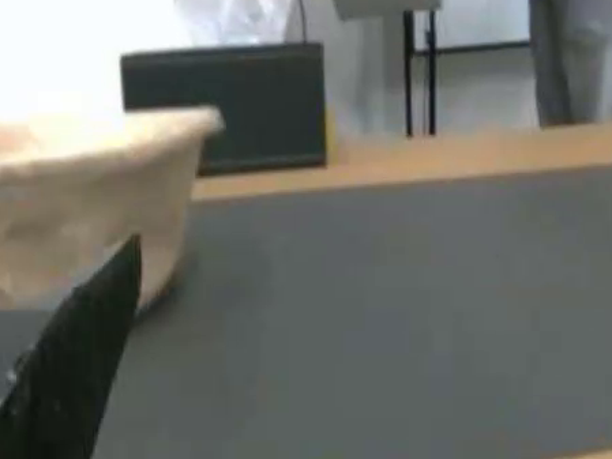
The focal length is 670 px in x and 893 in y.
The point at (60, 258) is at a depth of 28.4 centimeters.
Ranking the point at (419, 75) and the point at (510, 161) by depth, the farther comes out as the point at (419, 75).
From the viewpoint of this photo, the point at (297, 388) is 27.3 centimeters away.
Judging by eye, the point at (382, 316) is 32.8 centimeters from the camera.
